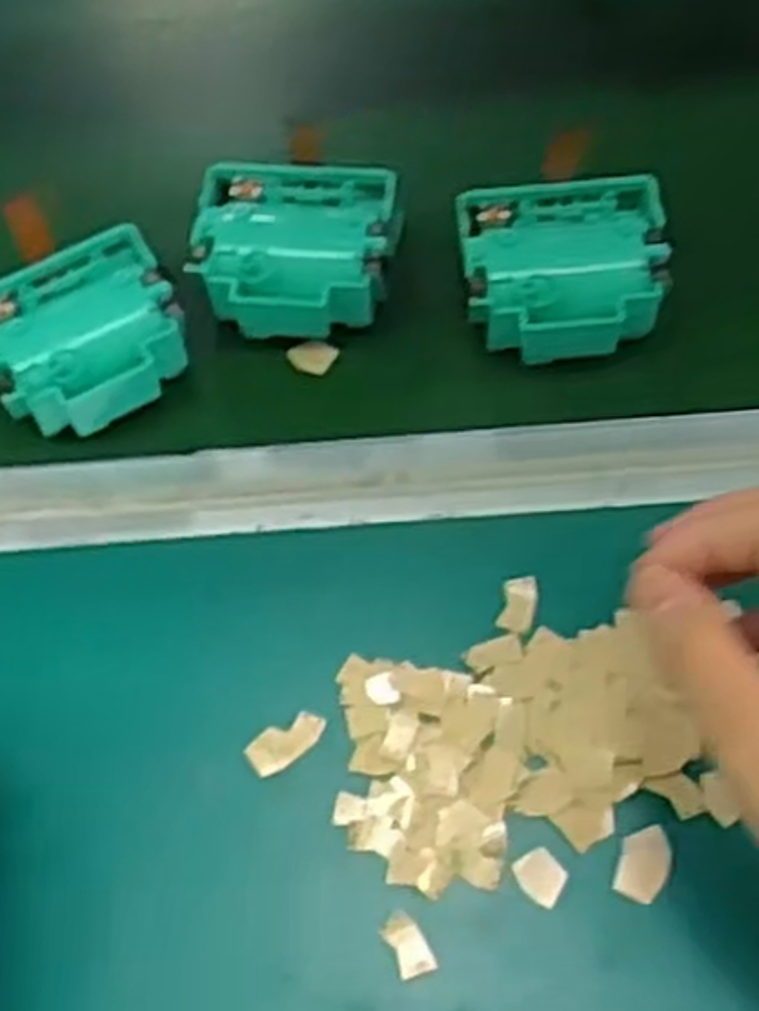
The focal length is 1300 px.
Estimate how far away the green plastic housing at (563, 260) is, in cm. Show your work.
Edges: (459, 253), (671, 253)
True size ≈ 8.0 cm
Size in pixels = 671 - 459 = 212 px
Depth = focal length · true size / size in pixels = 1300 · 8.0 / 212 = 49.1 cm
